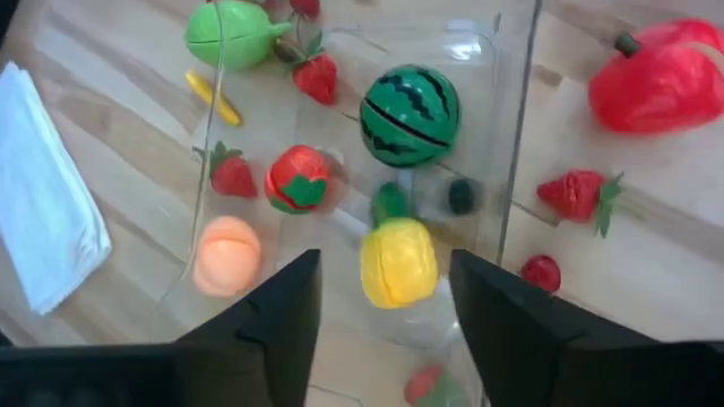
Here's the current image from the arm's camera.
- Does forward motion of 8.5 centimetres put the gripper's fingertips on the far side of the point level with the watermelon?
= No.
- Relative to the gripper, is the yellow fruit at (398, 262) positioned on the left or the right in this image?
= right
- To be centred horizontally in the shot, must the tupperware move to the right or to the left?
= left
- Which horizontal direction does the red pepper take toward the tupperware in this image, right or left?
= left
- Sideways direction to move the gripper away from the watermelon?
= left
